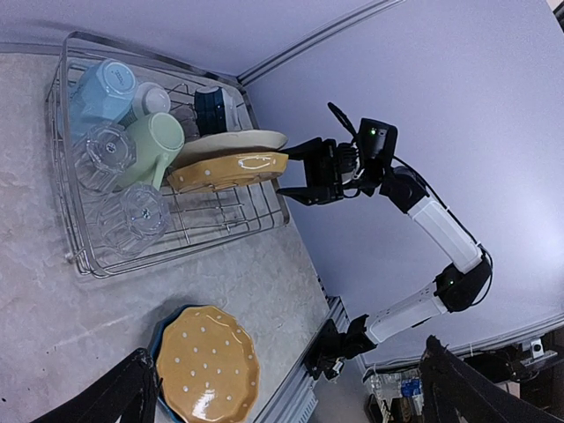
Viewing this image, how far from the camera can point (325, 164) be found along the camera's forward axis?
483 mm

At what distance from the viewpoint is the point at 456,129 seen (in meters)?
0.701

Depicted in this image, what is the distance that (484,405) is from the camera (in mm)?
54

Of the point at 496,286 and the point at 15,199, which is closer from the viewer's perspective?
the point at 15,199

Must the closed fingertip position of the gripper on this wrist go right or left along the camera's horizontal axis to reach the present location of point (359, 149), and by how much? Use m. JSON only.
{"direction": "right", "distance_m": 0.126}

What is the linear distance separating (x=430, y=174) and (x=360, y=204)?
209mm

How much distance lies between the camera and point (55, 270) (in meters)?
0.299

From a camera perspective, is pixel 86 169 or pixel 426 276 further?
pixel 426 276

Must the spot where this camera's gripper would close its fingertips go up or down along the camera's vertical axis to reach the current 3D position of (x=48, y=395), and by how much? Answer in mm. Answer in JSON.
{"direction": "down", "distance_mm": 152}

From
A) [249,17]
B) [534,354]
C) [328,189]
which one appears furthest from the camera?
[534,354]

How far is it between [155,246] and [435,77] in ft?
2.485

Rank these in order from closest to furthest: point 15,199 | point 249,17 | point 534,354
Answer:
point 15,199 → point 249,17 → point 534,354

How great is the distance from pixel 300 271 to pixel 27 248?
637 mm

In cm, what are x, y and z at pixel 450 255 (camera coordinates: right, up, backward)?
(31.2, -8.0, -51.8)

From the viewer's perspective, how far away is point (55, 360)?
0.260 meters

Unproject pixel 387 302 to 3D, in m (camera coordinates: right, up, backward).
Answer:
(0.315, -0.273, -0.879)

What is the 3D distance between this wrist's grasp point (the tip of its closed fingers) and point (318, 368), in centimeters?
68.7

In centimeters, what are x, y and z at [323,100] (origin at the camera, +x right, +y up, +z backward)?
(11.6, 31.6, -83.7)

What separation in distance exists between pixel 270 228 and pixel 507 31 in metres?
0.823

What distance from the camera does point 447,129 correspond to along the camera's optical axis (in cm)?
71.1

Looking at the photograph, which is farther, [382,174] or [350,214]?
[350,214]

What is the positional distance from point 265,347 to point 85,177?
460 millimetres

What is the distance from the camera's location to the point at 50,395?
0.772 feet

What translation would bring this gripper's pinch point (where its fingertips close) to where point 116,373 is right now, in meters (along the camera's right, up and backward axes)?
(-0.050, 0.004, 0.021)

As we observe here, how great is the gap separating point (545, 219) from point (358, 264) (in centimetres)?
57.0

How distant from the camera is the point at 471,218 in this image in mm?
729

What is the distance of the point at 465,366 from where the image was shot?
7.2 centimetres
